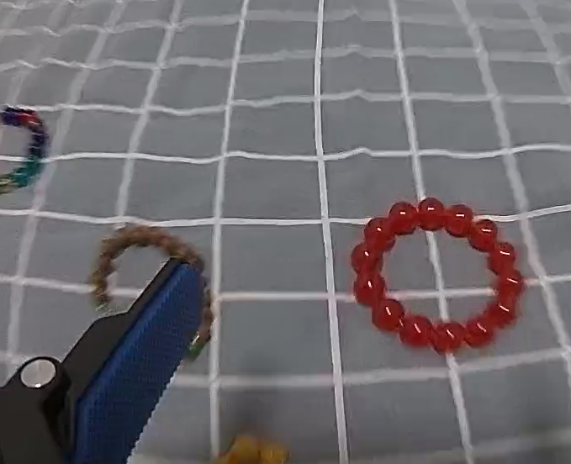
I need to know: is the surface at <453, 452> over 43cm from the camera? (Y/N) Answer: N
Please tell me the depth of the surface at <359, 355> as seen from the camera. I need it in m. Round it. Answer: ~0.21m
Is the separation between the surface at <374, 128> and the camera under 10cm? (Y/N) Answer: N
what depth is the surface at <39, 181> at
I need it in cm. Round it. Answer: ~26cm
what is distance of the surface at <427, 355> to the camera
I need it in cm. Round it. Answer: ~20cm
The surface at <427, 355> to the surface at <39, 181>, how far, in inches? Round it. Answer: ~8in
